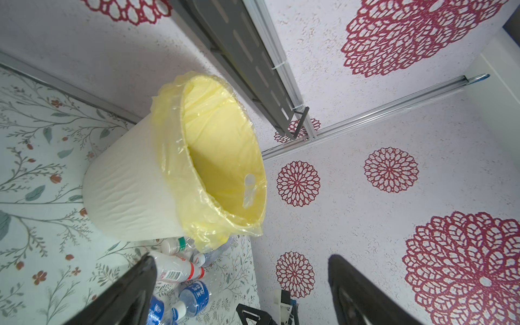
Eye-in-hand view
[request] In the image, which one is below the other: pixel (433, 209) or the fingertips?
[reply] The fingertips.
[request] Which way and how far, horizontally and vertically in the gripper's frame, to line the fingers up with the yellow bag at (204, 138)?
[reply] 9.8 centimeters to the left, 7.3 centimeters down.
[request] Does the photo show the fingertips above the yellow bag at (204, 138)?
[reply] No.
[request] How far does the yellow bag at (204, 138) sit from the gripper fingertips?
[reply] 40.4 centimeters.
